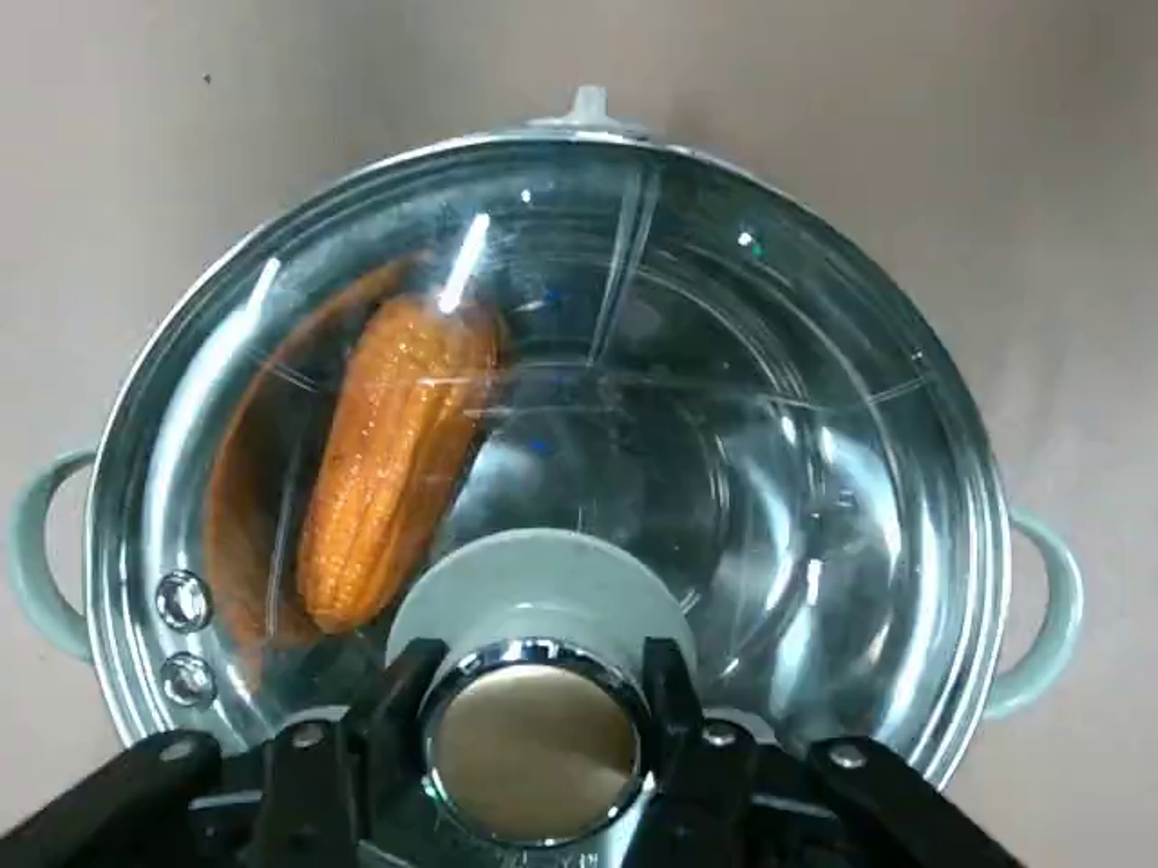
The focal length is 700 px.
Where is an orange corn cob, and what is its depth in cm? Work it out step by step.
Position in the image: (389, 463)
Edges: (321, 630), (444, 317)
Span in the image = √((444 - 321)² + (630 - 317)²) = 336 px
True span ≈ 11.0 cm
Depth = focal length · true span / span in the image = 700 · 11.0 / 336 = 22.9 cm
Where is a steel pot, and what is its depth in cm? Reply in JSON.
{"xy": [1063, 603], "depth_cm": 21.7}
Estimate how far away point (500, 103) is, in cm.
28.6
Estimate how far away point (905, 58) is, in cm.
28.5
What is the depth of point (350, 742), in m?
0.107
